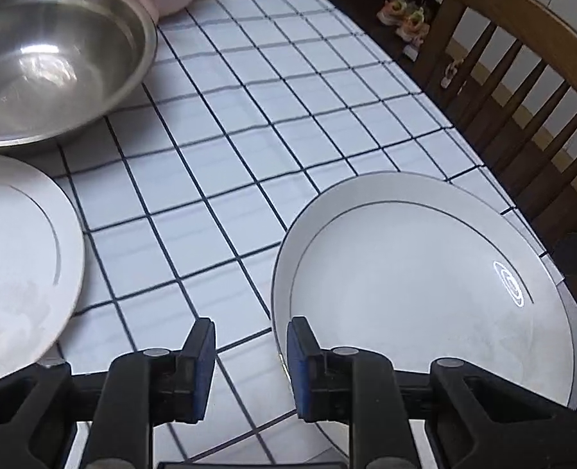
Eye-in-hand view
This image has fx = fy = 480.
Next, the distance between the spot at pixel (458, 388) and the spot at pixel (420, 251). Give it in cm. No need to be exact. about 23 cm
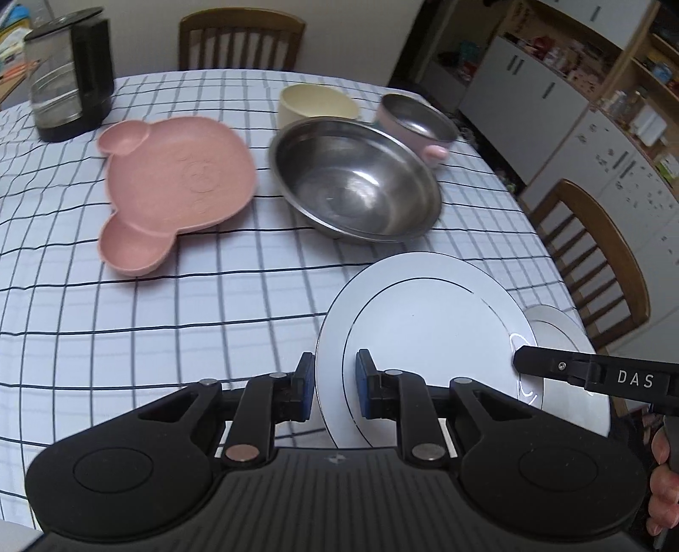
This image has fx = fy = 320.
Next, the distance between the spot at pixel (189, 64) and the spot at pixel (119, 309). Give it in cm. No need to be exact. about 109 cm
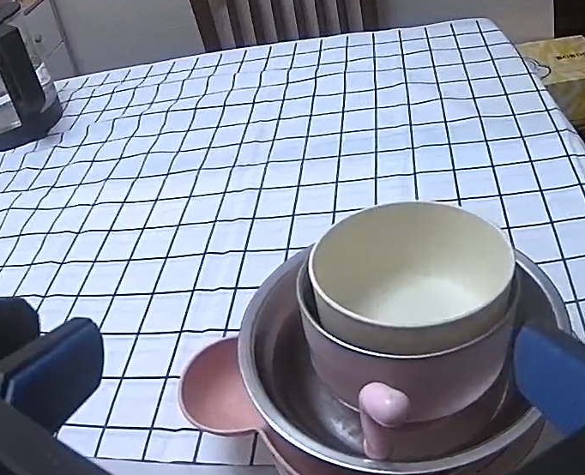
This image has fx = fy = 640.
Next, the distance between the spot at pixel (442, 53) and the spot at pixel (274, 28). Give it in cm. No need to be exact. about 83 cm
